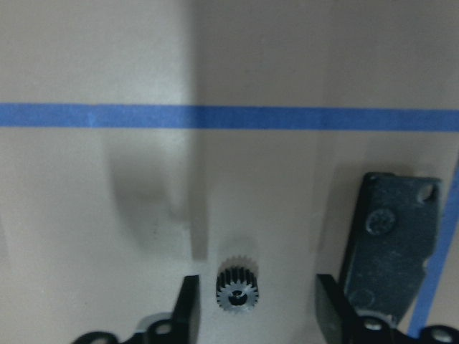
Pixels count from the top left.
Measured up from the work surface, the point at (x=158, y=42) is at 0.000 m.
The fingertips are 0.026 m off the work surface.
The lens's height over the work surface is 0.156 m.
